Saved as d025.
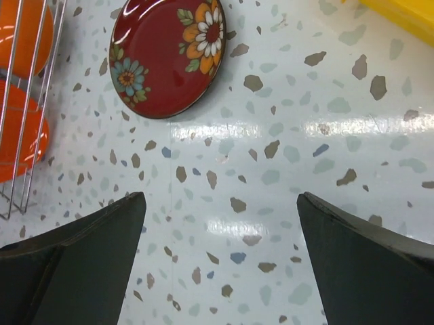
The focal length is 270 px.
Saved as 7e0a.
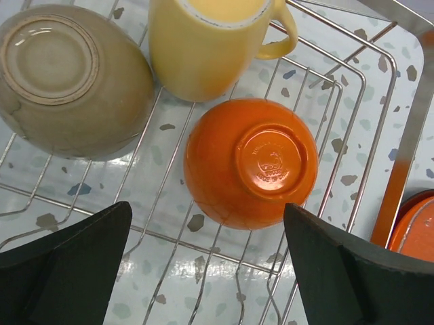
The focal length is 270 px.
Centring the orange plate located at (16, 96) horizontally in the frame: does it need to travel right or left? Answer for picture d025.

Right

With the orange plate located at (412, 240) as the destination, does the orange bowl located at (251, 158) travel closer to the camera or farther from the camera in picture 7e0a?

Farther

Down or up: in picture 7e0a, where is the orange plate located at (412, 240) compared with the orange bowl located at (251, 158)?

Down

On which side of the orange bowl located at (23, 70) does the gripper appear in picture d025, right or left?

Right

